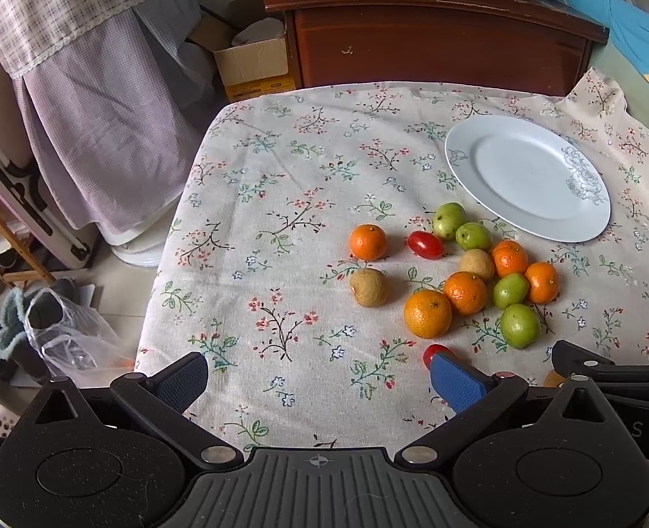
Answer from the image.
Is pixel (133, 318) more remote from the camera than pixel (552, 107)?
Yes.
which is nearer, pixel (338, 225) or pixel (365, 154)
pixel (338, 225)
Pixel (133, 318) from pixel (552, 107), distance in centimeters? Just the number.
86.1
